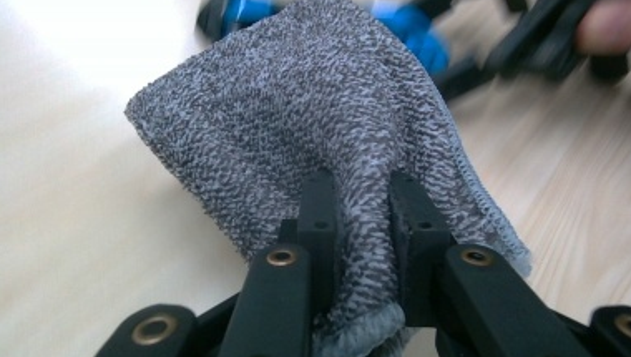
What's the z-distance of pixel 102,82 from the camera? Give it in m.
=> It's roughly 0.210 m from the lens.
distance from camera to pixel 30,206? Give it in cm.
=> Its depth is about 16.3 cm.
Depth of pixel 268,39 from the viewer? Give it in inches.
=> It's about 5.1 in away.
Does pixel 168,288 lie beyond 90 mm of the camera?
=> Yes
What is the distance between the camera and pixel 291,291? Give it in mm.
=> Roughly 61 mm from the viewpoint.
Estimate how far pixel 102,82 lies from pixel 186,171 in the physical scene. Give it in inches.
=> I'd say 5.4 in.
